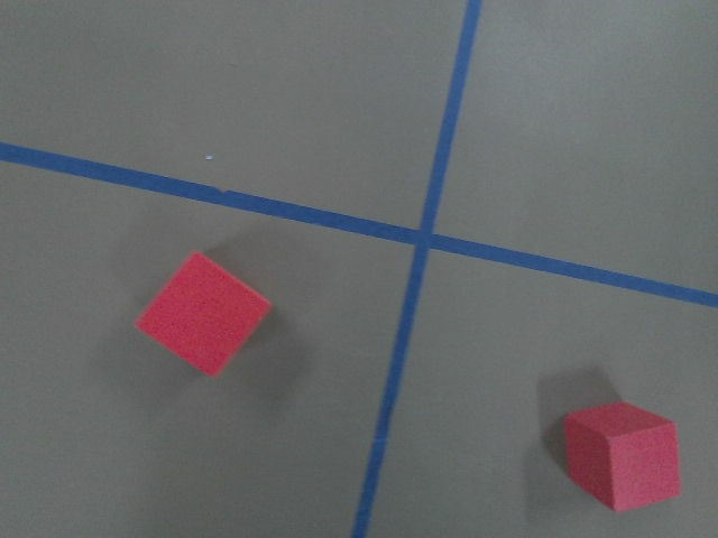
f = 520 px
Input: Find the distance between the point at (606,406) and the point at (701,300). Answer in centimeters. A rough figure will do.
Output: 11 centimetres
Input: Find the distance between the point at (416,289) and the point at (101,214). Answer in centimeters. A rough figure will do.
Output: 20 centimetres
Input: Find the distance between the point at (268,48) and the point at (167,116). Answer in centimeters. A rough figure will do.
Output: 7 centimetres
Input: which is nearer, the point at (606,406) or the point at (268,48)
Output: the point at (268,48)
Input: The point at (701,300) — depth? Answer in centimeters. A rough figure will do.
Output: 39 centimetres
